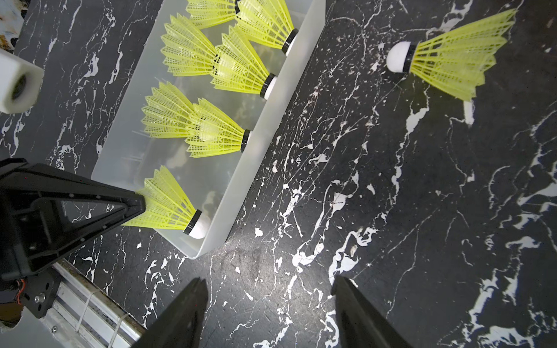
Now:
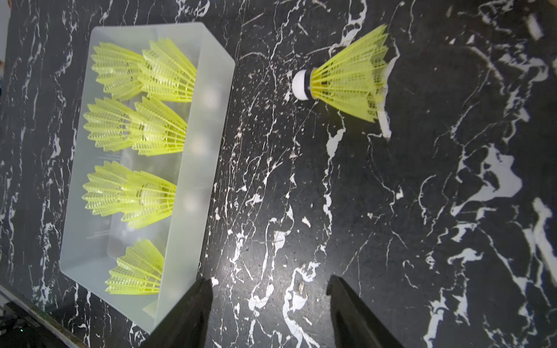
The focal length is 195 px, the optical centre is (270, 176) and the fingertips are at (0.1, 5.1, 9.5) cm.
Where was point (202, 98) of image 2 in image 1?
[297, 48]
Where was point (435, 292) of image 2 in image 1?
[488, 271]
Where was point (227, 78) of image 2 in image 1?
[316, 36]
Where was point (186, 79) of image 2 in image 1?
[279, 25]
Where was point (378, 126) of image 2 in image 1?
[462, 112]
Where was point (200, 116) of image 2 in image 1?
[291, 65]
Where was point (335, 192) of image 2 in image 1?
[407, 165]
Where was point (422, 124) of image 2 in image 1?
[506, 118]
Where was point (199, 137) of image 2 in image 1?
[282, 86]
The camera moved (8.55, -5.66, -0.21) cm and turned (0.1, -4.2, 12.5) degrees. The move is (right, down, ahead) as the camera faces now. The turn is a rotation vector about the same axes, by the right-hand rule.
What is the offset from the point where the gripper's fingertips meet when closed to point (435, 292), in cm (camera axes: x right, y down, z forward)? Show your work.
Match in image 1: (488, 271)
Lens distortion: small
With the camera's turn undone = (488, 271) rotated by (-0.1, 4.2, -12.5) degrees = (541, 225)
Disparity in x = 541 - 435 = 106 px
Pixels from centre = 541 - 270 = 271 px
Depth = (focal length * move right - pixels from centre * move ahead) / disparity = (195 * 8.55 - 271 * (-0.21)) / 106 = (1667.25 - (-56.91)) / 106 = 1724.16 / 106 = 16.3 cm
Right of the camera ~ 13.9 cm
Down from the camera ~ 9.0 cm
Offset = (right, down, depth) - fingertips = (13.9, 9.0, 16.3) - (0.1, 5.1, 9.5) = (13.8, 3.9, 6.8) cm
Between the fingers? no
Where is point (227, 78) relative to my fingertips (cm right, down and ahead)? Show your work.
Match in image 1: (316, 36)
Lens distortion: small
With the camera's turn undone = (316, 36) rotated by (-0.1, 4.2, -12.5) degrees = (299, 26)
Disparity in x = 299 - 227 = 72 px
Pixels from centre = 299 - 270 = 29 px
Depth = (focal length * move right - pixels from centre * move ahead) / disparity = (195 * 8.55 - 29 * (-0.21)) / 72 = (1667.25 - (-6.09)) / 72 = 1673.34 / 72 = 23.2 cm
Right of the camera ~ -5.1 cm
Down from the camera ~ -10.9 cm
Offset = (right, down, depth) - fingertips = (-5.1, -10.9, 23.2) - (0.1, 5.1, 9.5) = (-5.2, -16.0, 13.7) cm
Between the fingers? no
